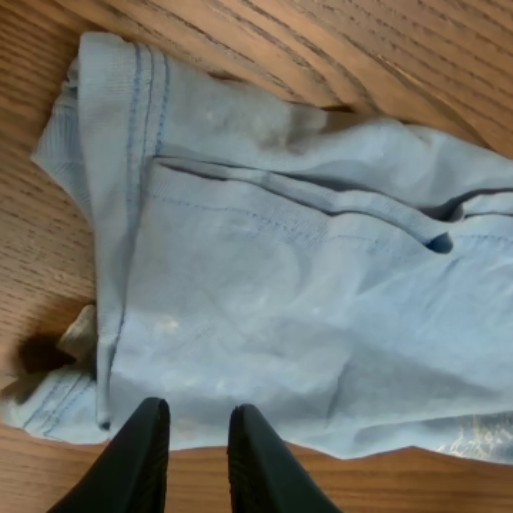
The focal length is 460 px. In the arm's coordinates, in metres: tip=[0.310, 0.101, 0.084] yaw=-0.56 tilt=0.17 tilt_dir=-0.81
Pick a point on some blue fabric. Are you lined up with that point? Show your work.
Blue fabric: pixel (364, 280)
Where the gripper would land: (164, 246)
Gap right in the image: about 0.079 m
Gap up in the image: about -0.021 m
Image right, in the arm's axes = (cos(yaw), sin(yaw)) = (cos(-0.56), sin(-0.56)) = (0.847, -0.531)
Image up, in the arm's axes = (-sin(yaw), cos(yaw)) = (0.531, 0.847)
Move = gap right * image right + gap up * image up = 0.079 * (0.847, -0.531) + (-0.021) * (0.531, 0.847) = (0.056, -0.060) m
New position = tip + move = (0.310, 0.101) + (0.056, -0.060) = (0.366, 0.041) m
Distance to move = sqrt(0.056^2 + (-0.060)^2) = 0.082 m
Lined up (within 0.02 m)? 0.082 >= 0.02, so no
